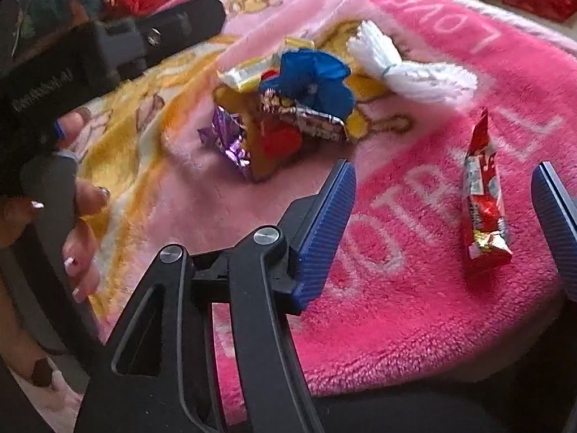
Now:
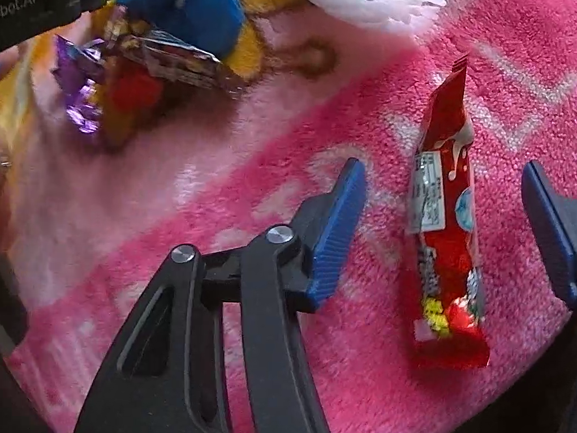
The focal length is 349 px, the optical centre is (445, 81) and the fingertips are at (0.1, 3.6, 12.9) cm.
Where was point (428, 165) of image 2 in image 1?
[472, 162]
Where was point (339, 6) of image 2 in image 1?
[413, 92]
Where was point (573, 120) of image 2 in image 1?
[558, 142]
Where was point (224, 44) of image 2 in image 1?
[344, 116]
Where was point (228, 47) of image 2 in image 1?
[346, 118]
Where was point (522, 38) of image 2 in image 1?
[525, 101]
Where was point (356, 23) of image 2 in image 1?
[425, 101]
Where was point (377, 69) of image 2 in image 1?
[439, 126]
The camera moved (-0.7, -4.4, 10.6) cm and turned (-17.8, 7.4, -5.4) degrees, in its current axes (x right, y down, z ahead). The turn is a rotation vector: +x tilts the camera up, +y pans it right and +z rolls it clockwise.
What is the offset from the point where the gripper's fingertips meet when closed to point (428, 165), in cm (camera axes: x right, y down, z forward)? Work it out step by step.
Match in image 1: (472, 162)
Lens distortion: small
Corrected for the turn = (472, 162) rotated by (17.8, -7.4, 5.4) degrees = (424, 52)
Parallax in y = 52 − 165 = -113 px
Pixels from centre = 52 − 81 = -29 px
Depth = (focal length × move down − pixels from centre × move ahead) / parallax = (349 × (-4.4) − (-29) × 10.6) / (-113) = (-1535.6 − (-307.4)) / (-113) = -1228.2 / (-113) = 10.9 cm
Right of the camera = (x − centre x) × depth / focal length = (428 − 445) × 10.9 / 349 = -0.5 cm
Down from the camera = (y − centre y) × depth / focal length = (165 − 81) × 10.9 / 349 = 2.6 cm
From the fingertips = (right, down, depth) − fingertips = (-0.5, 2.6, 10.9) − (0.1, 3.6, 12.9) = (-0.6, -1.0, -2.0) cm
Would closing now pinch that exact spot? maybe
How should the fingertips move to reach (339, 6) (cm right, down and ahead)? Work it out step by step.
Match in image 1: (413, 92)
Lens distortion: too large to triangulate
Estimated depth ≈ 14.7 cm
Right of the camera ≈ -4.7 cm
Down from the camera ≈ -3.3 cm
From the fingertips = (right, down, depth) − fingertips = (-4.7, -3.3, 14.7) − (0.1, 3.6, 12.9) = (-4.8, -6.9, 1.8) cm
Would closing now pinch that exact spot? no
